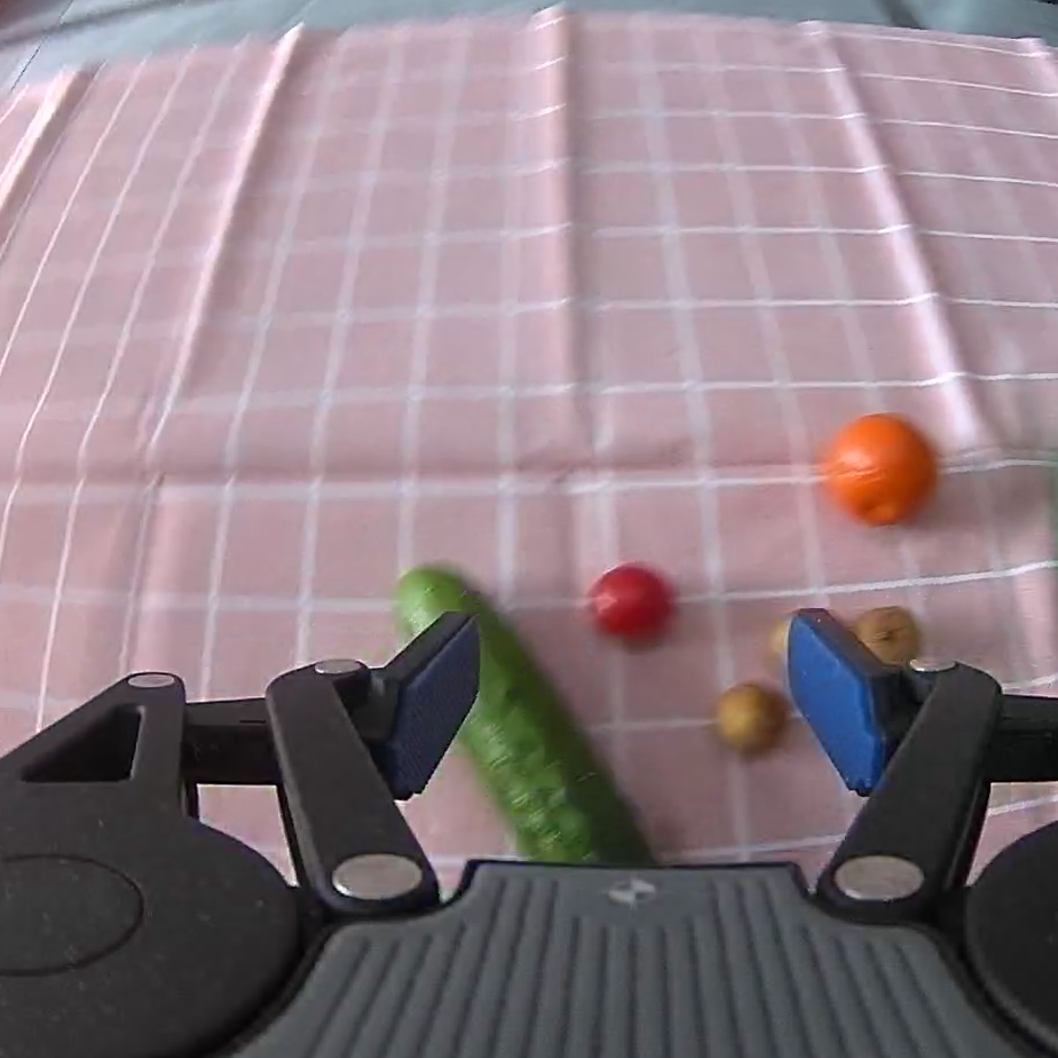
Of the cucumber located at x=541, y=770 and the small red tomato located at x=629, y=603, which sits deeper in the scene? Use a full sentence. Measured from the camera, the farther of the cucumber located at x=541, y=770 and the small red tomato located at x=629, y=603 is the small red tomato.
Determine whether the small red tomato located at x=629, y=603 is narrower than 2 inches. yep
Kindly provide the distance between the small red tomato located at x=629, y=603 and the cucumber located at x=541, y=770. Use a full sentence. In the real scene, the small red tomato located at x=629, y=603 and the cucumber located at x=541, y=770 are separated by 2.6 inches, point to point.
